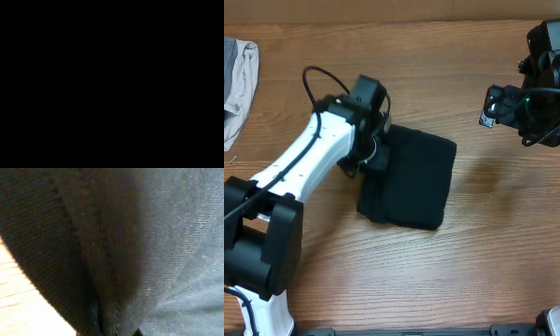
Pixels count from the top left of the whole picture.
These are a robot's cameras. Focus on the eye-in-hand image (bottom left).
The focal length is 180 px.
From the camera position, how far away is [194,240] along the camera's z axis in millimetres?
159

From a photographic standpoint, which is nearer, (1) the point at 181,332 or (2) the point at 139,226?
(2) the point at 139,226

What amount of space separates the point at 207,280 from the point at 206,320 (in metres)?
0.053

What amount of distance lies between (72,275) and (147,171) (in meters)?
0.091

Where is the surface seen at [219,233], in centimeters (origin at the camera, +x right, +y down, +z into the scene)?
(9.9, -1.7, 16.9)

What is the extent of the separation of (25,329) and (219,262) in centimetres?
19.2

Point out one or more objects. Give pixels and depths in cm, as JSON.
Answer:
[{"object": "black fabric", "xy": [146, 233], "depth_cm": 14.1}]

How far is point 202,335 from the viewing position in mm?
213

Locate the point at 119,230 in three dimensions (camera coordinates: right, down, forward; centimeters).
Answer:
(0.6, -1.6, 13.4)

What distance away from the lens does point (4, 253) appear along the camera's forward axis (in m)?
0.131

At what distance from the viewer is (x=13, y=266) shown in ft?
0.446

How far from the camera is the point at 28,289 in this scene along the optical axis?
0.144 meters

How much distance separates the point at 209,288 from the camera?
0.192 metres

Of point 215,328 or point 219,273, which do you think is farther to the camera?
point 215,328

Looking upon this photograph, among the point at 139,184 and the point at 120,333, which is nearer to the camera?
the point at 120,333

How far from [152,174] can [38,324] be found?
0.497 feet

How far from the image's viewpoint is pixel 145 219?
0.458 feet

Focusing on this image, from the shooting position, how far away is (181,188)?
142 mm
